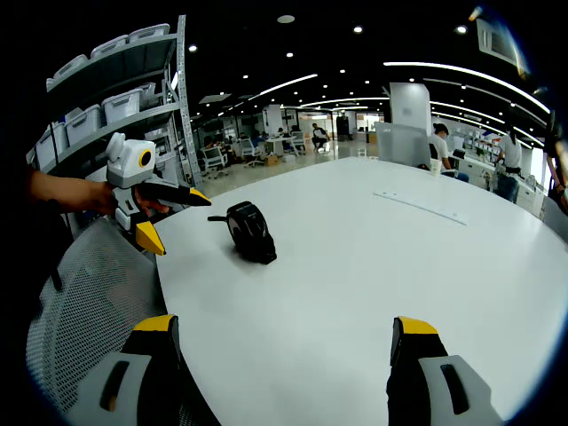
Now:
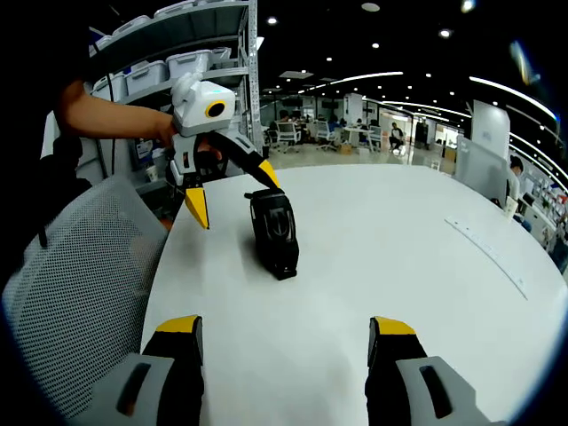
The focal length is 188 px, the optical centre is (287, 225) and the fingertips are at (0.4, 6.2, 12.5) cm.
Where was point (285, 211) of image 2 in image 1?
[258, 214]
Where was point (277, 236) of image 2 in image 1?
[258, 232]
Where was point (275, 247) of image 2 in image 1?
[257, 241]
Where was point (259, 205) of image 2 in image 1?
[237, 215]
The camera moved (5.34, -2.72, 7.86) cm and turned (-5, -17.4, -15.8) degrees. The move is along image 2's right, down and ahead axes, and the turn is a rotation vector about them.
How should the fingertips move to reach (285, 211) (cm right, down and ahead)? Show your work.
Same point in image 1: (258, 214)
Lens distortion: small
With the camera's turn undone = (258, 214) rotated by (5, 17.4, 15.8) degrees = (321, 198)
Parallax in x = 321 − 285 = 36 px
Pixels from centre = 321 − 287 = 34 px
Depth = (focal length × move right − pixels from centre × move ahead) ÷ parallax = (188 × 5.34 − 34 × 7.86) ÷ 36 = (1003.92 − 267.24) ÷ 36 = 736.68 ÷ 36 = 20.5 cm
Right of the camera = (x − centre x) × depth ÷ focal length = (285 − 287) × 20.5 ÷ 188 = -0.2 cm
Down from the camera = (y − centre y) × depth ÷ focal length = (211 − 225) × 20.5 ÷ 188 = -1.5 cm
Offset = (right, down, depth) − fingertips = (-0.2, -1.5, 20.5) − (0.4, 6.2, 12.5) = (-0.6, -7.7, 8.0) cm
Would closing now pinch that exact spot? no
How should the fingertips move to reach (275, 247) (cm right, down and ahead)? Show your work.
Same point in image 1: (257, 241)
Lens distortion: small
With the camera's turn undone = (257, 241) rotated by (5, 17.4, 15.8) degrees = (313, 224)
Parallax in x = 313 − 275 = 38 px
Pixels from centre = 313 − 287 = 26 px
Depth = (focal length × move right − pixels from centre × move ahead) ÷ parallax = (188 × 5.34 − 26 × 7.86) ÷ 38 = (1003.92 − 204.36) ÷ 38 = 799.56 ÷ 38 = 21.0 cm
Right of the camera = (x − centre x) × depth ÷ focal length = (275 − 287) × 21.0 ÷ 188 = -1.3 cm
Down from the camera = (y − centre y) × depth ÷ focal length = (247 − 225) × 21.0 ÷ 188 = 2.5 cm
Offset = (right, down, depth) − fingertips = (-1.3, 2.5, 21.0) − (0.4, 6.2, 12.5) = (-1.7, -3.7, 8.5) cm
Would closing now pinch that exact spot? no
